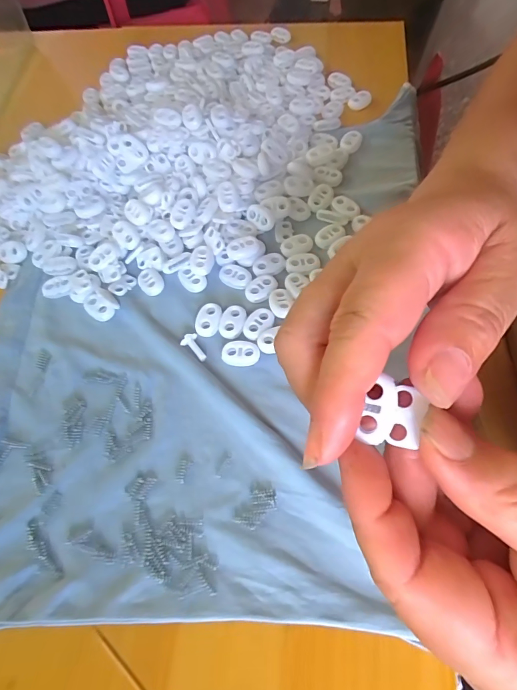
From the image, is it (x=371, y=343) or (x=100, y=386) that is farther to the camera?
(x=100, y=386)

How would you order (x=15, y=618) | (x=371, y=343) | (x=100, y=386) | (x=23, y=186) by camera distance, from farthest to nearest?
(x=23, y=186) → (x=100, y=386) → (x=15, y=618) → (x=371, y=343)

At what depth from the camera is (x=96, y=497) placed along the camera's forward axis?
0.650ft

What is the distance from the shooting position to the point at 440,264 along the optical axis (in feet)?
0.383

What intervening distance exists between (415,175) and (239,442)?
0.236 meters

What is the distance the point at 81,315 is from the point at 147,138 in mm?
145

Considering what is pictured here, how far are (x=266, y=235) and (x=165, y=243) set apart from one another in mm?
70

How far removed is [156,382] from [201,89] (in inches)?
10.39

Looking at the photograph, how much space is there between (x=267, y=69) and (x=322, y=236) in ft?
0.666

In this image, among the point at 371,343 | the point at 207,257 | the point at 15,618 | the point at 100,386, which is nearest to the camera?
the point at 371,343

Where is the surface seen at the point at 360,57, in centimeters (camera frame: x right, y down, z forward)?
(14.4, -40.7, 54.5)

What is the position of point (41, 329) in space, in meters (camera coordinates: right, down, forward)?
(-0.139, -0.010, 0.247)

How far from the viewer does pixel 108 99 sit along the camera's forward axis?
1.144 feet

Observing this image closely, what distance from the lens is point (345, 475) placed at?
112 millimetres

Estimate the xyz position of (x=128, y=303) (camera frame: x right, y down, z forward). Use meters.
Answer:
(-0.085, -0.027, 0.251)

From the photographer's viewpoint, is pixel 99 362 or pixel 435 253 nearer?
pixel 435 253

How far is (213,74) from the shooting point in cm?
34.6

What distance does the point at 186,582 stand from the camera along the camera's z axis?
0.177m

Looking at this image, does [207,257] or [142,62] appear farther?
[142,62]

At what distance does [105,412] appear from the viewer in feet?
0.721

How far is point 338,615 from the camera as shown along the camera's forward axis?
16.6 cm

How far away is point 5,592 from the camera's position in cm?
17.9
